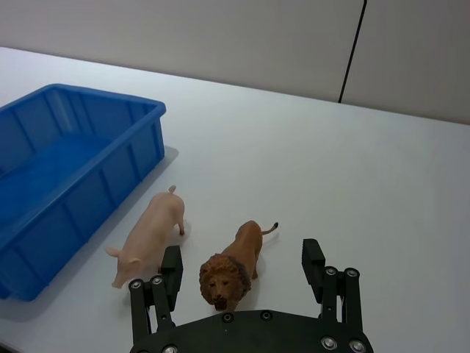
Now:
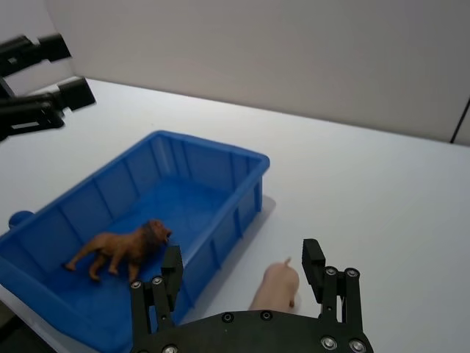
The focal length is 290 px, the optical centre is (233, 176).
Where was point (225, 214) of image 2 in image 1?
[113, 148]
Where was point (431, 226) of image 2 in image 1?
[311, 163]
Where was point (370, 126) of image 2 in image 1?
[272, 89]
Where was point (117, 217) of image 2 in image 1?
[8, 172]
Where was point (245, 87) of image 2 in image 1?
[156, 52]
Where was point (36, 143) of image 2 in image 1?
out of view
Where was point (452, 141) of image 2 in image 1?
[339, 100]
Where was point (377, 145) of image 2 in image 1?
[276, 104]
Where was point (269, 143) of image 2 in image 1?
[178, 104]
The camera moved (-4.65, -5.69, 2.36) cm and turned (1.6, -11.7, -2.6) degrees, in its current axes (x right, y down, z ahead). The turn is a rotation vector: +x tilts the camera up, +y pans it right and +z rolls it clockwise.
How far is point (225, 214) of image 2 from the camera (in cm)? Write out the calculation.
In image 1: (113, 148)
Lens distortion: small
Corrected for the turn = (113, 148) rotated by (-1.6, 11.7, 2.6) degrees = (179, 154)
Shift in y = 154 - 214 = -60 px
Pixels from centre = 154 - 176 = -22 px
Depth = (focal length · move down - pixels from centre · move ahead) / shift = (290 · (-5.69) - (-22) · 2.36) / (-60) = (-1650.1 - (-51.92)) / (-60) = -1598.18 / (-60) = 26.6 cm
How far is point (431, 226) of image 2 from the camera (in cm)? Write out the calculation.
In image 1: (311, 163)
Lens distortion: small
Corrected for the turn = (311, 163) rotated by (-1.6, 11.7, 2.6) degrees = (379, 176)
Shift in x = 379 - 431 = -52 px
Pixels from centre = 379 - 233 = 146 px
Depth = (focal length · move right - pixels from centre · move ahead) / shift = (290 · (-4.65) - 146 · 2.36) / (-52) = (-1348.5 - 344.56) / (-52) = -1693.06 / (-52) = 32.6 cm
